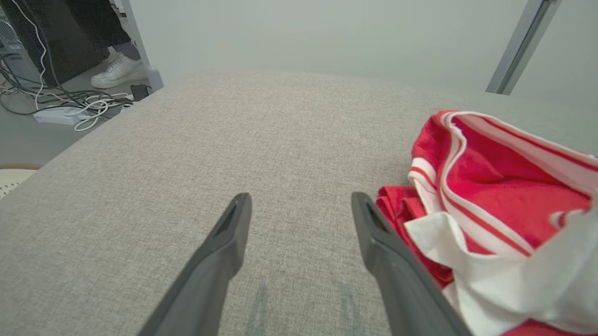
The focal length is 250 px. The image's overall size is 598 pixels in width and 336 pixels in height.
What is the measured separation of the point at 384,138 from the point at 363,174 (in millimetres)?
62

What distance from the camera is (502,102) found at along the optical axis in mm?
324

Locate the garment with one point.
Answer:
[492,191]

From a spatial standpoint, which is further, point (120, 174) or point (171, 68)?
point (171, 68)

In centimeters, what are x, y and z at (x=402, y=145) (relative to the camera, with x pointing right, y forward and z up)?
(9.9, 23.8, 2.2)

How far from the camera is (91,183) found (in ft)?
0.71

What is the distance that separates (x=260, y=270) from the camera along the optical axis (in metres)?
0.15

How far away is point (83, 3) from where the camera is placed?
1.11 meters

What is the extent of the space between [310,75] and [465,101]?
0.752 ft

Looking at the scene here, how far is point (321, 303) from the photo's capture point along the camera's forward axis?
135mm

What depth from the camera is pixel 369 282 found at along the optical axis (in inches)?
5.58

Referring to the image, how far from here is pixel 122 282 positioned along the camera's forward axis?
0.489 ft

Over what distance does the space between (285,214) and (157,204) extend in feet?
0.33

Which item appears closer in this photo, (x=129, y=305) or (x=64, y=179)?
(x=129, y=305)

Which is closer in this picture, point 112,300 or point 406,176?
point 112,300

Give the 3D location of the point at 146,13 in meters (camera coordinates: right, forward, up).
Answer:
(-0.422, 0.707, 0.429)

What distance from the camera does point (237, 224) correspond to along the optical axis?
8.5cm

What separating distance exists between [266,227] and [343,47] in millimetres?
595
